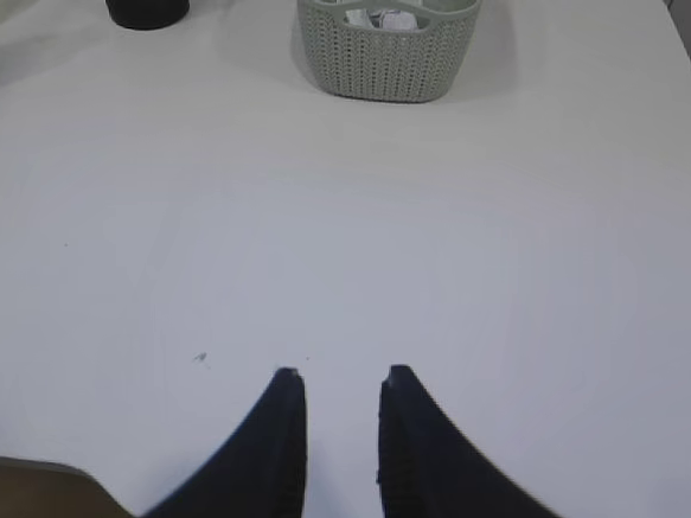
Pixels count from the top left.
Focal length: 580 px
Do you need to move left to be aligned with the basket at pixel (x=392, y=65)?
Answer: No
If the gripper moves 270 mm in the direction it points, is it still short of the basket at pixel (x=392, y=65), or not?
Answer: Yes
